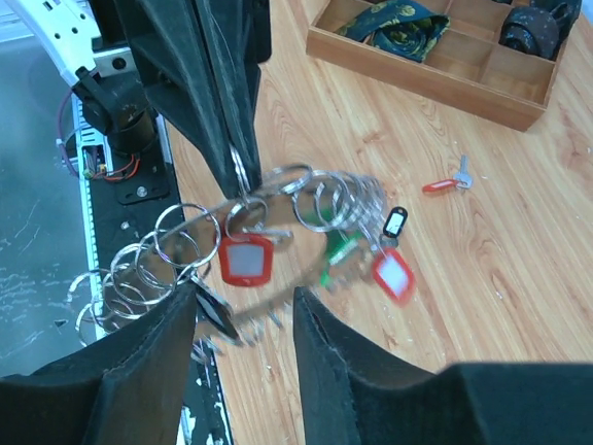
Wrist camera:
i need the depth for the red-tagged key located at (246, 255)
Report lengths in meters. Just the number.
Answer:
0.143
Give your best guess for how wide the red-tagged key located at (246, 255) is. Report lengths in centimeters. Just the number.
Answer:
1.9
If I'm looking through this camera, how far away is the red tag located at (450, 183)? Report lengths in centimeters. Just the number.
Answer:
53.6
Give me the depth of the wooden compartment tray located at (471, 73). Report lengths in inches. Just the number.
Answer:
23.8
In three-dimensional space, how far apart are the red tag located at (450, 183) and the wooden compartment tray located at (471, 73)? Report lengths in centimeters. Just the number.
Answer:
20.2
